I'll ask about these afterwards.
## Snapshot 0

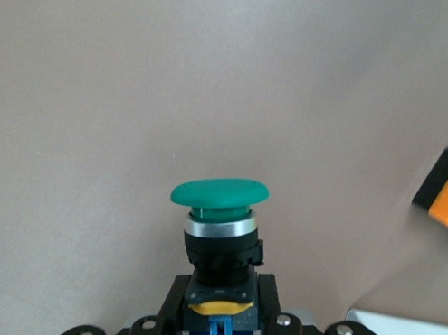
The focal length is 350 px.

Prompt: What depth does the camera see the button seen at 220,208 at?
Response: 13.2 cm, roughly.

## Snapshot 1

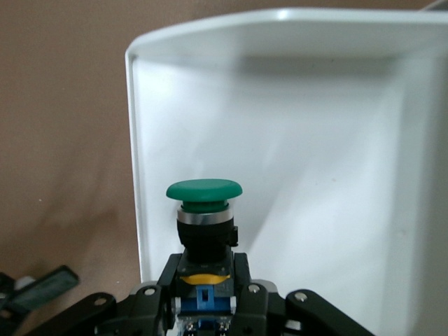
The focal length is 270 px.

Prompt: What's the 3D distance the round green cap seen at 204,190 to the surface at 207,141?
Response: About 12.4 cm.

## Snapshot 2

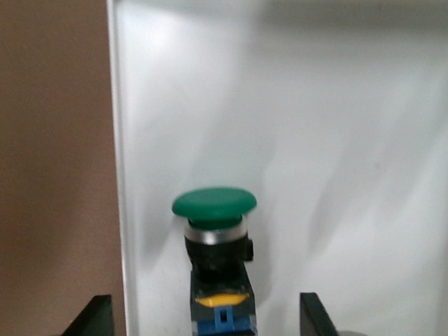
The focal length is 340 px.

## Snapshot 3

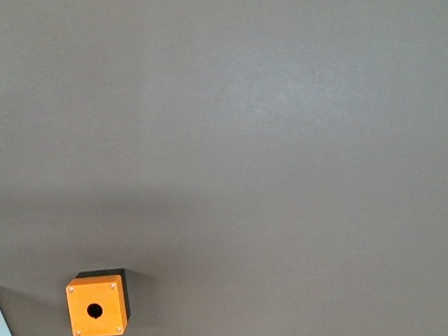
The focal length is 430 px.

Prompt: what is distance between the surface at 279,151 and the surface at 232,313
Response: I get 25.2 cm.

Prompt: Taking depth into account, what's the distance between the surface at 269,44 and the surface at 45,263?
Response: It comes to 45.6 cm.

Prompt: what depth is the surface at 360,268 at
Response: The depth is 64.5 cm.

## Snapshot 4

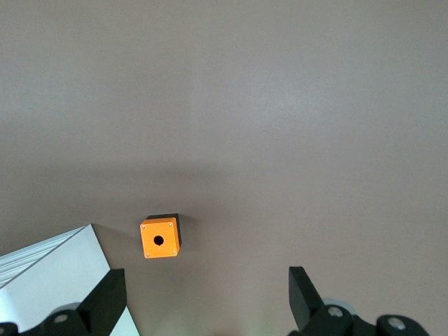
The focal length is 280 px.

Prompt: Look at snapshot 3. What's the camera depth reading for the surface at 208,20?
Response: 60.9 cm.

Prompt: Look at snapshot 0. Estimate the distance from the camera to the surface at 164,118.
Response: About 33.9 cm.

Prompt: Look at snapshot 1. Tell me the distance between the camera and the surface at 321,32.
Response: 19.9 cm.

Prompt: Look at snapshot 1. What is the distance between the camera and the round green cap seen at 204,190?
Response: It's about 12.1 cm away.

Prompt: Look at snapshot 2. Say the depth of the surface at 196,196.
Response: The camera is 23.2 cm from the surface at 196,196.

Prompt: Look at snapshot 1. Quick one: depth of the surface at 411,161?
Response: It's 23.2 cm away.

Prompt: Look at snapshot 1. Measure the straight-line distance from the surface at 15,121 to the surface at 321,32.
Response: I'd say 26.3 cm.

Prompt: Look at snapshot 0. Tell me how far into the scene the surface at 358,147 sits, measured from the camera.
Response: Depth: 34.9 cm.

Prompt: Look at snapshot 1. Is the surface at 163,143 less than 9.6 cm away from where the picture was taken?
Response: no

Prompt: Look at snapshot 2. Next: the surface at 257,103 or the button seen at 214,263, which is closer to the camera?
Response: The button seen at 214,263 is closer to the camera.

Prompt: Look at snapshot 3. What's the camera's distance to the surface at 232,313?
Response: 64.2 cm from the camera.

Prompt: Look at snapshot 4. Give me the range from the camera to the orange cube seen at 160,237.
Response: Depth: 60.0 cm.

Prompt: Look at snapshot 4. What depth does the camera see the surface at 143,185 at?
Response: Somewhere near 63.8 cm.

